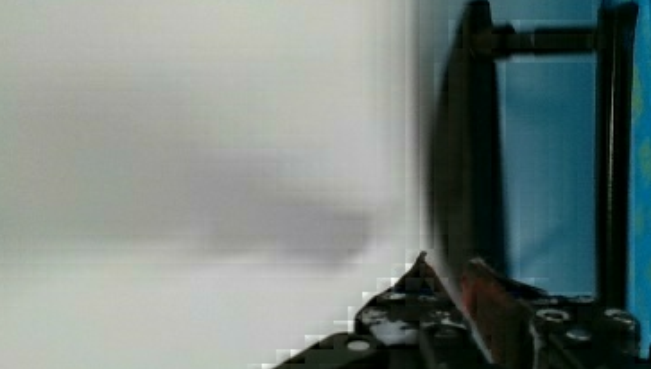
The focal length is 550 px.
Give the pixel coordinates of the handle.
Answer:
(468, 129)

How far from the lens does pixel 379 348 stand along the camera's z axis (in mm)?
112

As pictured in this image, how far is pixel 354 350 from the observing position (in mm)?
107

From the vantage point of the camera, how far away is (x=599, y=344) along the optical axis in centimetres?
11.0

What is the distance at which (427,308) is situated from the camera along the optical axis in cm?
13.1
